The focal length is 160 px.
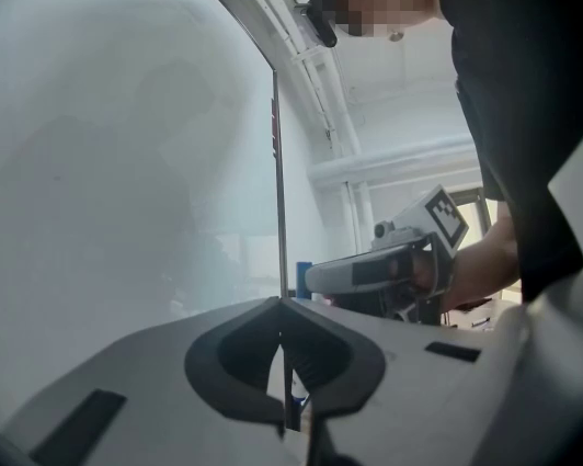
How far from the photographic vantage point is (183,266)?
118 mm

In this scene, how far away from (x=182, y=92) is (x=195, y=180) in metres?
0.098

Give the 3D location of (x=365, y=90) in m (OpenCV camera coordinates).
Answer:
(1.047, -1.895, 1.678)

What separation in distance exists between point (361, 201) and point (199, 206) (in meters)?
1.802

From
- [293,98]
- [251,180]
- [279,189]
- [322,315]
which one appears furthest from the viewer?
[293,98]

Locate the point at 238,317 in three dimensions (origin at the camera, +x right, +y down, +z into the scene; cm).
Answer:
(-2.6, 4.2, 7.6)

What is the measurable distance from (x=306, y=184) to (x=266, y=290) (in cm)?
144.1

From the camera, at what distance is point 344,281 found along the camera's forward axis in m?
0.135

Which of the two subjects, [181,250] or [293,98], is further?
[293,98]

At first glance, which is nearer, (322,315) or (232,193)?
(322,315)

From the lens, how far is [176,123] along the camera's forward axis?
4.40 inches

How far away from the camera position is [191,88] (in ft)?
0.396

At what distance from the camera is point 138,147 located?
8.3cm

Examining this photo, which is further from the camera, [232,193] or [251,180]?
[251,180]

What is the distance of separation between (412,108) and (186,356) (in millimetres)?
2634

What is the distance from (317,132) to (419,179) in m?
1.441

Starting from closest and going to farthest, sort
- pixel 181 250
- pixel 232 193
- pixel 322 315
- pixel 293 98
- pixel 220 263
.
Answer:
1. pixel 322 315
2. pixel 181 250
3. pixel 220 263
4. pixel 232 193
5. pixel 293 98

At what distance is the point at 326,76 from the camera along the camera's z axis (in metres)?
1.280

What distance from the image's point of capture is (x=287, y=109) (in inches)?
52.72

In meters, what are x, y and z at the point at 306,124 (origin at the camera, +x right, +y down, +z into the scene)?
(0.216, -1.434, 1.919)

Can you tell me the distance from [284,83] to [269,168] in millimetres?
1820

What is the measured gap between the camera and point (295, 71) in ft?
4.468

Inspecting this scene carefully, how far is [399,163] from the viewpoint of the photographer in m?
1.300
